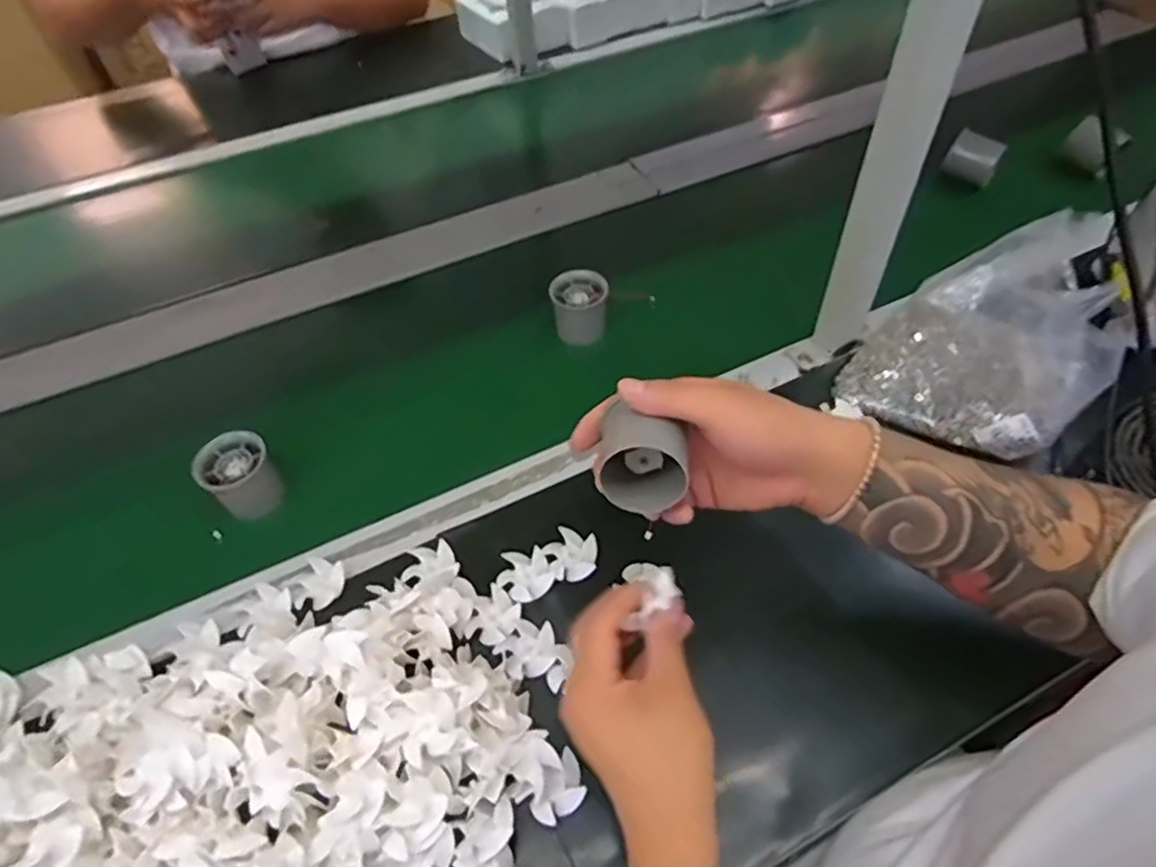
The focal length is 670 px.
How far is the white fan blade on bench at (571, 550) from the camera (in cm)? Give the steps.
Edges: (570, 528), (570, 582)
Real span ≈ 4.2 cm
Span in pixels = 582 - 528 = 54 px
Depth = focal length * real span / span in pixels = 670 * 4.2 / 54 = 52.1 cm
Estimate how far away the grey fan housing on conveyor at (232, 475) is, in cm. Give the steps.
Edges: (219, 435), (258, 519)
Real span ≈ 7.9 cm
Span in pixels = sqrt((258 - 219)^2 + (519 - 435)^2) = 93 px
Depth = focal length * real span / span in pixels = 670 * 7.9 / 93 = 56.9 cm
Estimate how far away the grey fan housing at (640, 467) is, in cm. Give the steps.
Edges: (621, 399), (621, 510)
Real span ≈ 6.4 cm
Span in pixels = 510 - 399 = 111 px
Depth = focal length * real span / span in pixels = 670 * 6.4 / 111 = 38.6 cm
